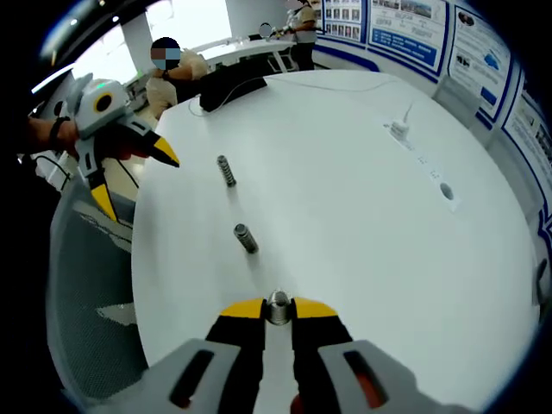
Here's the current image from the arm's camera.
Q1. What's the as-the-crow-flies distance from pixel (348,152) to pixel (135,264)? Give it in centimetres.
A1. The distance of pixel (348,152) from pixel (135,264) is about 42.3 cm.

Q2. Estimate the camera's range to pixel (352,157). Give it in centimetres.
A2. Seen from the camera, pixel (352,157) lies at a depth of 29.7 cm.

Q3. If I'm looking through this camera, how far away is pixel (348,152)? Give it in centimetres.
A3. Pixel (348,152) lies at roughly 30.5 cm from the camera.

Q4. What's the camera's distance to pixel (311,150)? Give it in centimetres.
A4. Looking through the camera, pixel (311,150) is about 31.1 cm away.

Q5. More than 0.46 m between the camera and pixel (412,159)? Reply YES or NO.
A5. NO

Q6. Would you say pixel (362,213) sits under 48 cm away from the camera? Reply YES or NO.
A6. YES

